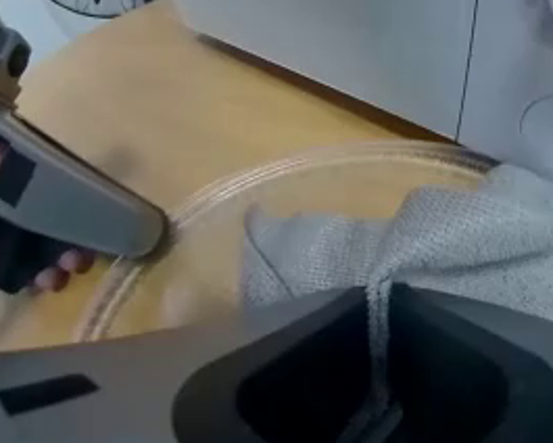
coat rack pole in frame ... NO.
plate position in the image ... x=213, y=212
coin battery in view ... NO.
